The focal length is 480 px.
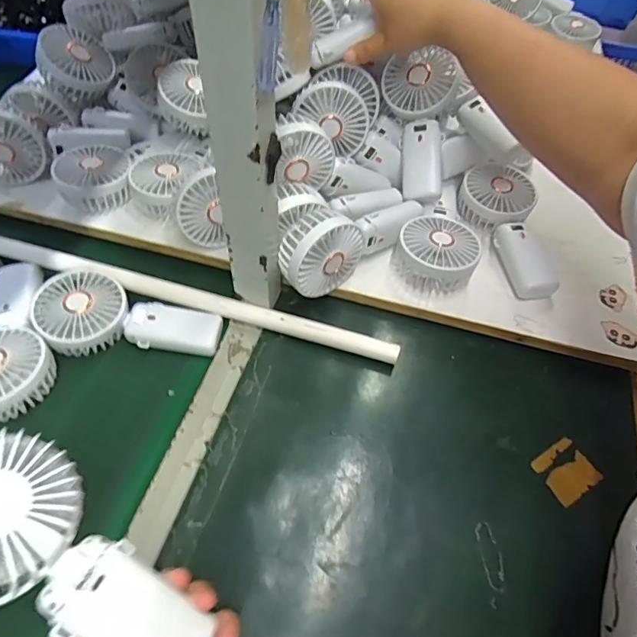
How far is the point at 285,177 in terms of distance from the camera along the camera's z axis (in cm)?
48.4

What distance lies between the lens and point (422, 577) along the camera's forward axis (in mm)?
386

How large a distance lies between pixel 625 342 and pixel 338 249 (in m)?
0.313

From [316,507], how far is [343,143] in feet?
1.275

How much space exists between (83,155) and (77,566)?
18.31 inches

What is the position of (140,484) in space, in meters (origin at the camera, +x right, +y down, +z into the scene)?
(-0.155, 0.144, 0.418)

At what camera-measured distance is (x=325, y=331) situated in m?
0.486

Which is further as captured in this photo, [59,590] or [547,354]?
[547,354]

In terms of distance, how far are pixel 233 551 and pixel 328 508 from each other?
3.28 inches

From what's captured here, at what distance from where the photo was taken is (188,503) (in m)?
0.404

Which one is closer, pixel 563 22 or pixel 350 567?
pixel 350 567

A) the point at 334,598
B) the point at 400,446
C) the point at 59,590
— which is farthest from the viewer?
the point at 400,446

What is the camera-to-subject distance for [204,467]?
16.63 inches

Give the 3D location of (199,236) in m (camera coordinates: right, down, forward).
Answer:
(-0.130, -0.090, 0.515)

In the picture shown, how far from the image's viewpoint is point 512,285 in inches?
20.51

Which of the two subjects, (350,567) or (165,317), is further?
(165,317)

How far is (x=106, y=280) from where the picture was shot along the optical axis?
50.0cm

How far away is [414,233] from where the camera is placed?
1.671 feet

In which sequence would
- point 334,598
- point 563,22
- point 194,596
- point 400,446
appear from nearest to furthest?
point 194,596
point 334,598
point 400,446
point 563,22

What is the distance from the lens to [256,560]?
14.94 inches

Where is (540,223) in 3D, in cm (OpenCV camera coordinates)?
(27.0, -11.5, 57.4)

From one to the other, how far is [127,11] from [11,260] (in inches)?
14.14

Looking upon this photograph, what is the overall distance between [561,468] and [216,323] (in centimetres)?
36.1
